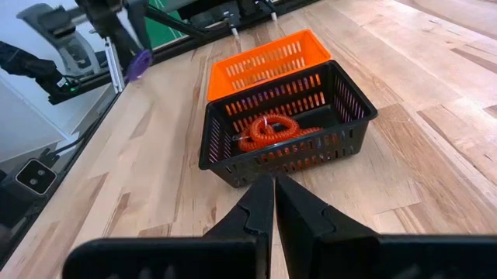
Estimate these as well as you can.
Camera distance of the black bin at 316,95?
Maybe 29.6 centimeters.

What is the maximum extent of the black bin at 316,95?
I'd guess 15.4 centimeters.

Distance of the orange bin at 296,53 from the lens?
The depth is 37.5 centimeters.

